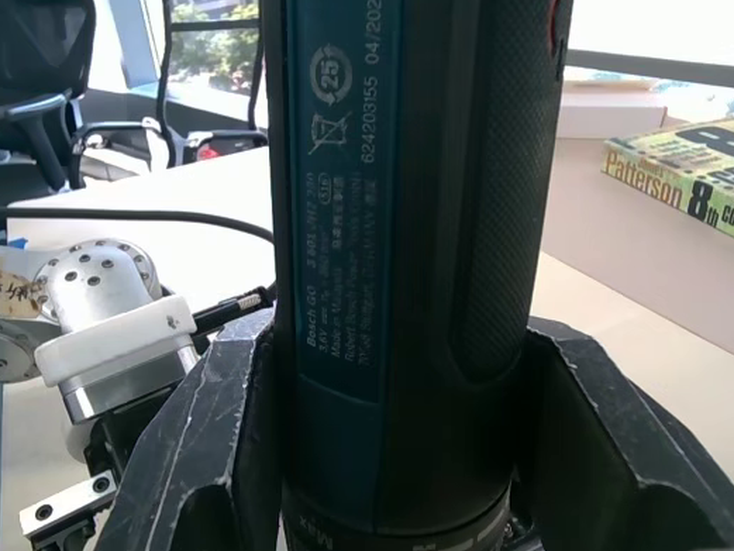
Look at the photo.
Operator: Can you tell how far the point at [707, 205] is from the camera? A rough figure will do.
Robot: 475 millimetres.
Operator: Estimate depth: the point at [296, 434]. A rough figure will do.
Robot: 78 millimetres.
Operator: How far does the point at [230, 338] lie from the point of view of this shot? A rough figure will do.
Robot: 76 millimetres.
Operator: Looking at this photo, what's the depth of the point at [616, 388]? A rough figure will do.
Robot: 67 millimetres.
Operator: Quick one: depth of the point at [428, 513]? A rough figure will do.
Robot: 75 millimetres.
